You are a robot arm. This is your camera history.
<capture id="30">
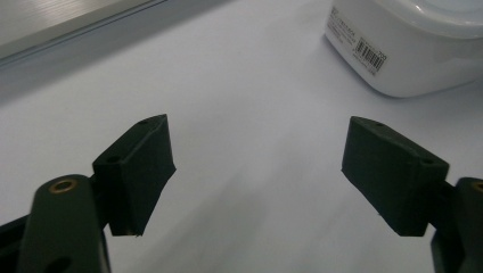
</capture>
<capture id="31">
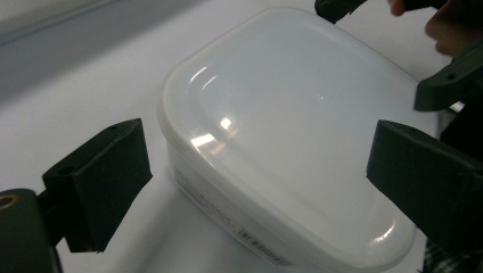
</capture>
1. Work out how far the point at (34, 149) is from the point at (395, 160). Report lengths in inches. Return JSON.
{"estimate_in": 6.8}
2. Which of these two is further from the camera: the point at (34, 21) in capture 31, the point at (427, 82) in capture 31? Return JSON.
{"estimate": "point at (34, 21) in capture 31"}
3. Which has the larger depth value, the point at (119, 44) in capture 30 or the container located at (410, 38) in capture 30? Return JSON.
{"estimate": "point at (119, 44) in capture 30"}
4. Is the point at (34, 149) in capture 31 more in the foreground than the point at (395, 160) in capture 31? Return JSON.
{"estimate": false}
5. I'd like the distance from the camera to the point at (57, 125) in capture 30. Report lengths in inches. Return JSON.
{"estimate_in": 6.4}
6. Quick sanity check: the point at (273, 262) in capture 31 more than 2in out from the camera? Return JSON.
{"estimate": true}
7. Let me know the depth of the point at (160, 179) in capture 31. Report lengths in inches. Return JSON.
{"estimate_in": 5.6}
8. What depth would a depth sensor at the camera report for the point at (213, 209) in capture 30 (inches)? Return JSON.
{"estimate_in": 5.3}
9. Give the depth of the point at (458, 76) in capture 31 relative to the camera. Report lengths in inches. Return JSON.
{"estimate_in": 4.1}
